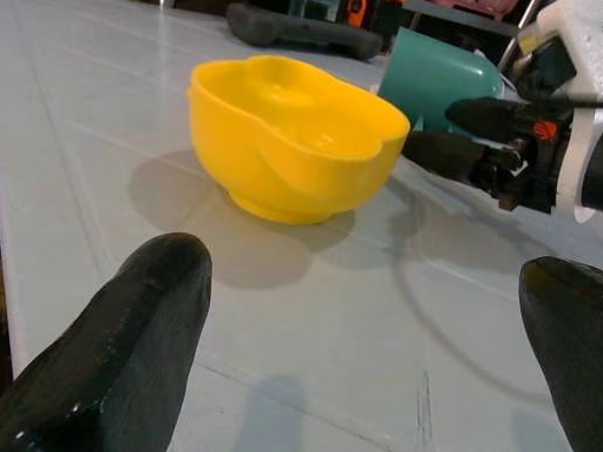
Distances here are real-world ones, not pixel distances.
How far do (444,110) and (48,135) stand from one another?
26.3 cm

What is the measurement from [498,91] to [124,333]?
1.187 feet

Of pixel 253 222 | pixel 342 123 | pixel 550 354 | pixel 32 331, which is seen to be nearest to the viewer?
pixel 550 354

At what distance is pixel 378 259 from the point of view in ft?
0.77

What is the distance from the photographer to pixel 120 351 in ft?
0.21

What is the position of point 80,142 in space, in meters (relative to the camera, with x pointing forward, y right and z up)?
(0.264, -0.118, 0.045)

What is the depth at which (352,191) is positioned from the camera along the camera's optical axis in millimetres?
210

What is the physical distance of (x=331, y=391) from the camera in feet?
0.51

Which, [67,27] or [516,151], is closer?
[516,151]

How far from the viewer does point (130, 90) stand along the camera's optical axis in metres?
0.35

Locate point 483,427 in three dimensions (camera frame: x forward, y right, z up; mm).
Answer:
(156, 62, -68)

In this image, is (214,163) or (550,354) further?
(214,163)

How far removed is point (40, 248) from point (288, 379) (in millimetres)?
107

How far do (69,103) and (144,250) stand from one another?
0.843 ft

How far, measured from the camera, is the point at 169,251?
0.09 metres

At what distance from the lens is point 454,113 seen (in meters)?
0.34

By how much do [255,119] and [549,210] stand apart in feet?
0.58

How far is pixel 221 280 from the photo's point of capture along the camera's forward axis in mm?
193

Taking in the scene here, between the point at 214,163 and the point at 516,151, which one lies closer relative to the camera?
the point at 214,163

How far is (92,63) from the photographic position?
0.38 m

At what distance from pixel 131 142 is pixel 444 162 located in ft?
0.60

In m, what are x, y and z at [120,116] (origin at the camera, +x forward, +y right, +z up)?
(0.305, -0.112, 0.068)

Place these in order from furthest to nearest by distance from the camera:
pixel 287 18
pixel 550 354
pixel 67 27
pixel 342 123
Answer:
pixel 287 18
pixel 67 27
pixel 342 123
pixel 550 354
